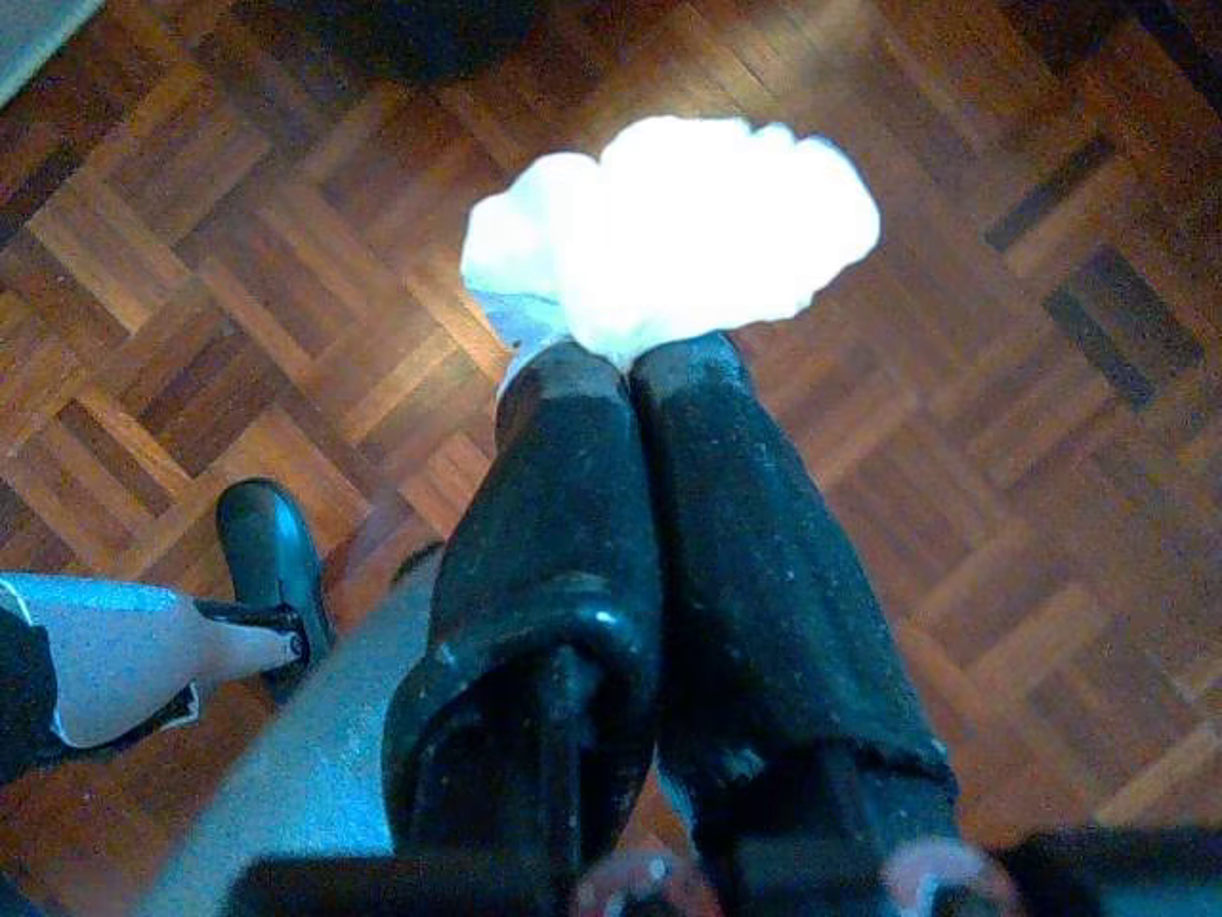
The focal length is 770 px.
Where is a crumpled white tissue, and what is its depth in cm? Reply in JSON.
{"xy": [669, 234], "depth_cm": 8.1}
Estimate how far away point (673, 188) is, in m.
0.08
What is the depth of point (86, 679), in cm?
33.9
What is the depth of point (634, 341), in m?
0.08
